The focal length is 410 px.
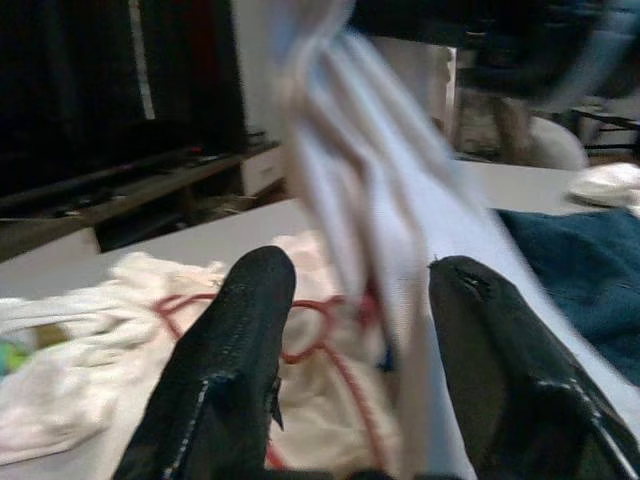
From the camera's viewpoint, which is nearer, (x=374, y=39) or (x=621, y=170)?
(x=374, y=39)

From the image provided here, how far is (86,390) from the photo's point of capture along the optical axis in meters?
0.323

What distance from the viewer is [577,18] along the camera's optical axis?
5.24 inches

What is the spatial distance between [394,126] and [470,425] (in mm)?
105

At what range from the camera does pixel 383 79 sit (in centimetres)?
14.6

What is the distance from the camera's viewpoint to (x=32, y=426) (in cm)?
30.5

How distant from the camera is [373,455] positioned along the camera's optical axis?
242 mm

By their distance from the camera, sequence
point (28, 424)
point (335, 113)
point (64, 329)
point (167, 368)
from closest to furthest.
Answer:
point (167, 368)
point (335, 113)
point (28, 424)
point (64, 329)

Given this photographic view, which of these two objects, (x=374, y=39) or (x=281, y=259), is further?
(x=374, y=39)

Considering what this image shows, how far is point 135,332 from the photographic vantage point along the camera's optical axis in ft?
1.301

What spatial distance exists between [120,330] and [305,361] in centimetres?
19.8

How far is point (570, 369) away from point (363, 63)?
0.119m

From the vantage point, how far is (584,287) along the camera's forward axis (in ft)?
1.303

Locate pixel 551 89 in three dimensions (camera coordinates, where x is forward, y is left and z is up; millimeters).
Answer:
(152, -86, 57)

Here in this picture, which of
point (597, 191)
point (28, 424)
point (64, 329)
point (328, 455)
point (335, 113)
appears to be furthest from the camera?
point (597, 191)

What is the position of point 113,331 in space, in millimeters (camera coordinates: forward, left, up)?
(395, 208, -90)

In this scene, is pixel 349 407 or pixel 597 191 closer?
pixel 349 407

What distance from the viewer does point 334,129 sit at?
0.141 m

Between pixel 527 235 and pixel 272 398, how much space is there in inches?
18.74

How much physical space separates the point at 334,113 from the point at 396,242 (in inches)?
1.99

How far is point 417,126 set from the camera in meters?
0.148

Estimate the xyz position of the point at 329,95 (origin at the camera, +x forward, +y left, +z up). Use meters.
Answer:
(0.142, -0.002, 0.051)

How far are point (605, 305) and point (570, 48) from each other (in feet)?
0.932
